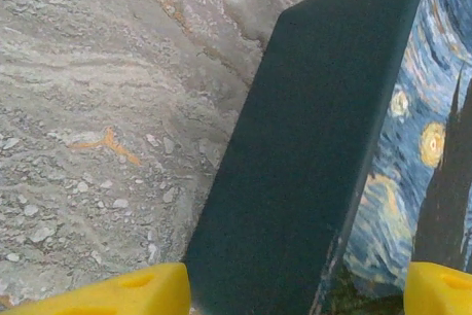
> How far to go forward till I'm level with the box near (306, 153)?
about 2.5 centimetres
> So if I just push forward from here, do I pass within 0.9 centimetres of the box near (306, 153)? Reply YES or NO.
NO
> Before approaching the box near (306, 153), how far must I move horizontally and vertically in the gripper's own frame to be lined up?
0.4 centimetres right / 2.0 centimetres up
